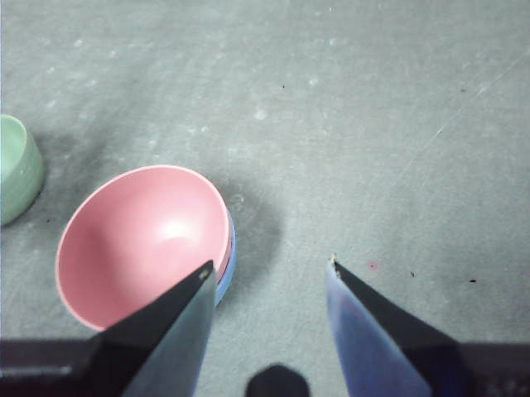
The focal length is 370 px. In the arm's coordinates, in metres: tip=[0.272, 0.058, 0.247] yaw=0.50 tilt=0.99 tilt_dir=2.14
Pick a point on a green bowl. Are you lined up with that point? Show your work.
Green bowl: pixel (22, 167)
Spot straight below the gripper: (293, 367)
Error right in the image ~ -0.278 m
Error up in the image ~ 0.195 m
Image right, in the arm's axes = (cos(yaw), sin(yaw)) = (cos(0.50), sin(0.50)) = (0.878, 0.479)
Image up, in the arm's axes = (-sin(yaw), cos(yaw)) = (-0.479, 0.878)
Move = error right * image right + error up * image up = -0.278 * (0.878, 0.479) + 0.195 * (-0.479, 0.878) = (-0.337, 0.038) m
Goal = tip + move = (0.272, 0.058) + (-0.337, 0.038) = (-0.065, 0.096) m
Distance to move = sqrt((-0.337)**2 + 0.038**2) = 0.339 m
Lined up (within 0.02 m)? 0.339 >= 0.02, so no
